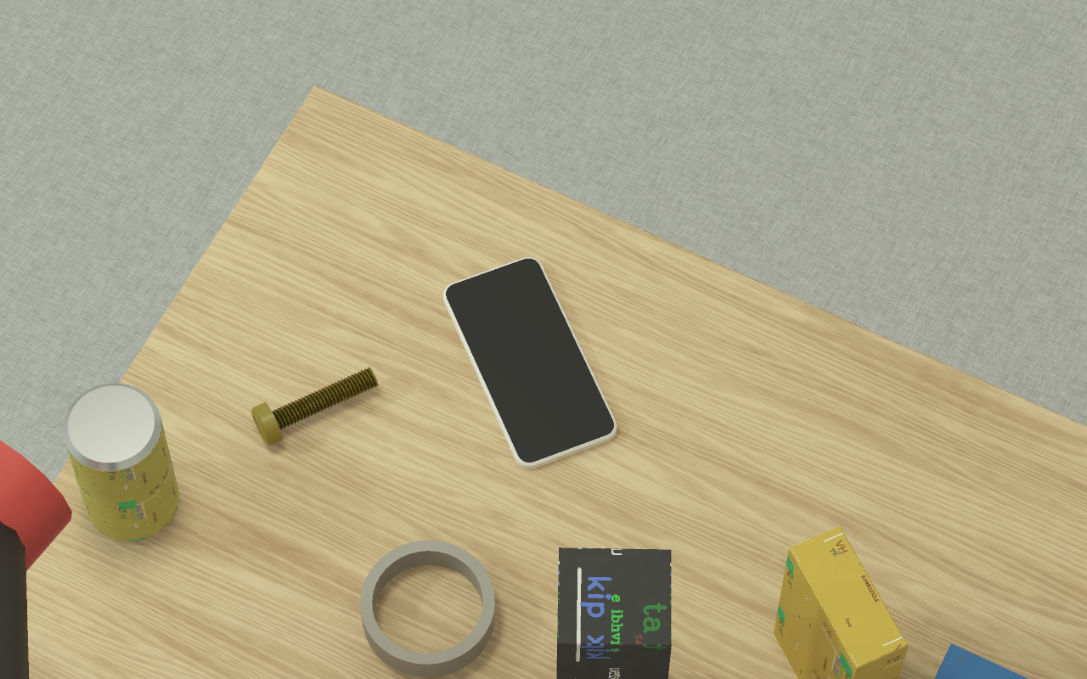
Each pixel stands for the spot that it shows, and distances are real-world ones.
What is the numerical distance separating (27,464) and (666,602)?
15.86 inches

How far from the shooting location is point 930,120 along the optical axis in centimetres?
336.3

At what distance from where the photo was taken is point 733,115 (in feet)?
11.044

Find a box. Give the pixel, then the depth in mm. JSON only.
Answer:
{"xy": [835, 614], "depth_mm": 1917}

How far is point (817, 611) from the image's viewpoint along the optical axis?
1.935 m

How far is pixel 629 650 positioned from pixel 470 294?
413 millimetres

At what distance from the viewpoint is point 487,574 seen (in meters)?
2.061

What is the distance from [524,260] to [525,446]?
0.153 m

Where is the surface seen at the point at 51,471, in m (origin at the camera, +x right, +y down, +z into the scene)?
(-0.518, 0.139, 3.153)

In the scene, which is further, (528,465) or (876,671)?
(528,465)

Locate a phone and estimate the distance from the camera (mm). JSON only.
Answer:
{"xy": [529, 362], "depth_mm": 2157}

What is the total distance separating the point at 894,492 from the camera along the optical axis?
6.947 ft

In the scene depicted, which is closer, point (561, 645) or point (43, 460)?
point (561, 645)

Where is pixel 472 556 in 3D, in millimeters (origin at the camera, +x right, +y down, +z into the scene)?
(-49, 150, 2067)

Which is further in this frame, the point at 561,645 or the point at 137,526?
the point at 137,526

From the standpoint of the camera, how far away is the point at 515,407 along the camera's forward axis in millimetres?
2139

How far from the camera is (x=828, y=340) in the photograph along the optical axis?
2175mm

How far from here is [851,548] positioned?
1.939 metres

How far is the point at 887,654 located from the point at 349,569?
0.400 m
